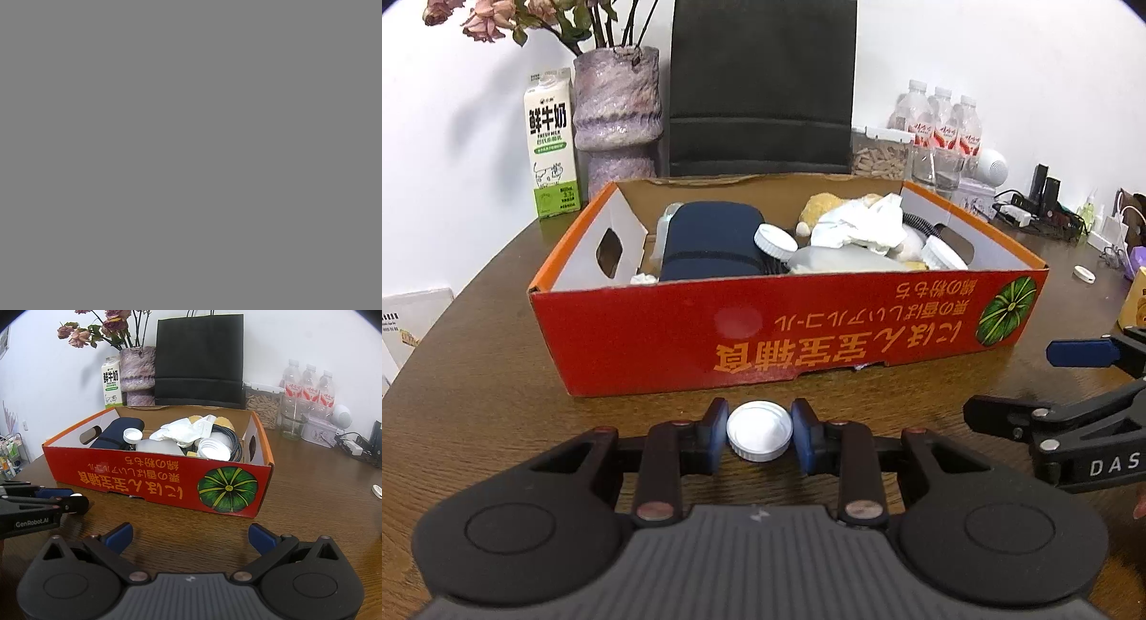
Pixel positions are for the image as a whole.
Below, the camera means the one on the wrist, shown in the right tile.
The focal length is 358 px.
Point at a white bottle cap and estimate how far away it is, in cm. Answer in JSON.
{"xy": [759, 436], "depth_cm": 14.2}
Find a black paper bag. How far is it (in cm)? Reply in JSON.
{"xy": [762, 86], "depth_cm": 40.7}
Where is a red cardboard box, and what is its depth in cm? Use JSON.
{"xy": [716, 330], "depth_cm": 16.7}
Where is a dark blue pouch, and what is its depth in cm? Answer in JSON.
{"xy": [712, 241], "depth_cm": 23.3}
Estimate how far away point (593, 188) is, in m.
0.46
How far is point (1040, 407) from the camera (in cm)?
11.0
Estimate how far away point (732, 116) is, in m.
0.43
